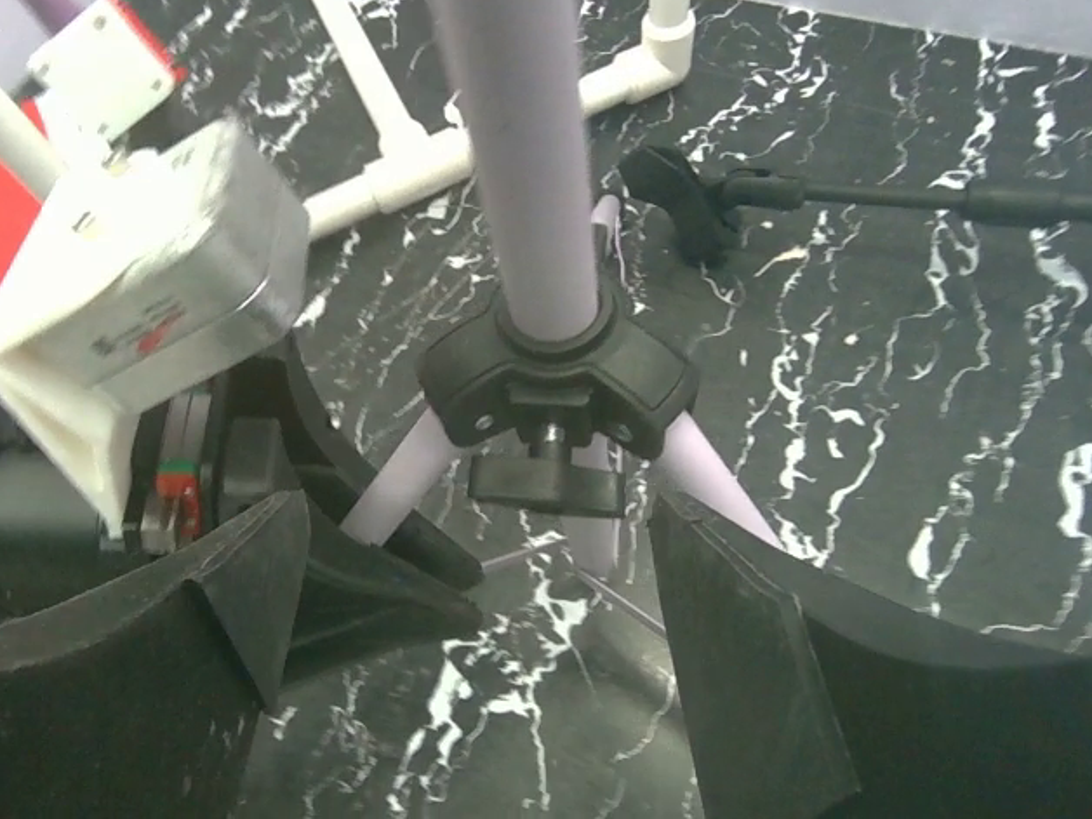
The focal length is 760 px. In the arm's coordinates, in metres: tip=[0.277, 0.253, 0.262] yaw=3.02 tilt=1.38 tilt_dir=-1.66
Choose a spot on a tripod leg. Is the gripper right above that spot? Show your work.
Tripod leg: at (423, 458)
Where the gripper would land: (561, 688)
Offset right in the picture ≈ -0.013 m
Offset up in the picture ≈ 0.025 m
Picture right, in the arm's axes = (cos(yaw), sin(yaw)) = (cos(3.02), sin(3.02)) = (-0.993, 0.121)
Picture up, in the arm's axes = (-sin(yaw), cos(yaw)) = (-0.121, -0.993)
Move = offset right · picture right + offset up · picture up = -0.013 · (-0.993, 0.121) + 0.025 · (-0.121, -0.993) = (0.010, -0.026) m
Goal = tip + move = (0.277, 0.253) + (0.010, -0.026) = (0.287, 0.227) m
Length of the move = √(0.010² + (-0.026)²) = 0.028 m
Lined up (within 0.02 m)? 0.028 ≥ 0.02, so no
